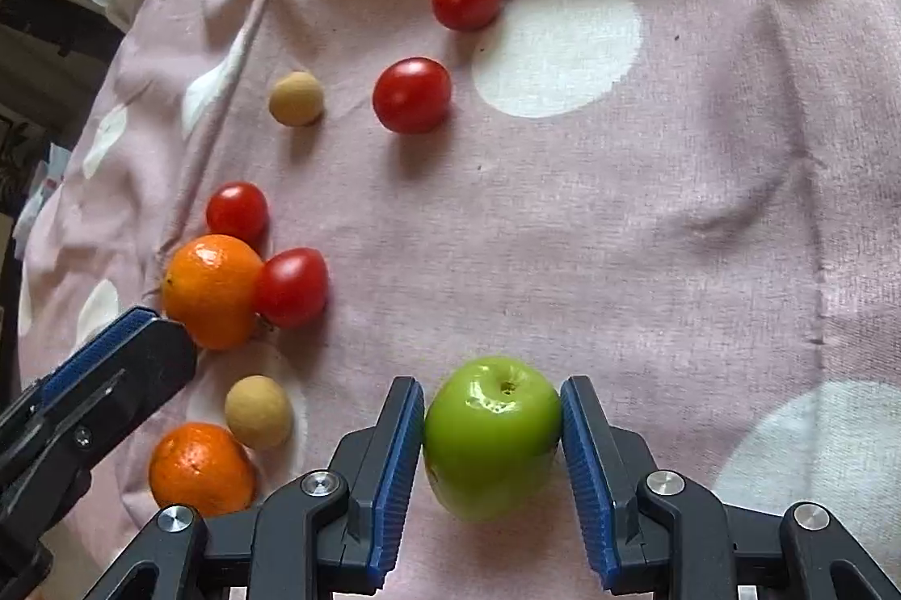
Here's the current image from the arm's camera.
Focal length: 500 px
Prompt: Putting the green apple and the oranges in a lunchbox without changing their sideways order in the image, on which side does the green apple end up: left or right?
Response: right

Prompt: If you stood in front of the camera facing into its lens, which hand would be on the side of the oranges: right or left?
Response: right

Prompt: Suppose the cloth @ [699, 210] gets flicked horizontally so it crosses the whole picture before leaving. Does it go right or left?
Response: left

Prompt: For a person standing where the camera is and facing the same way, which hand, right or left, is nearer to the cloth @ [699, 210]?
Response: right

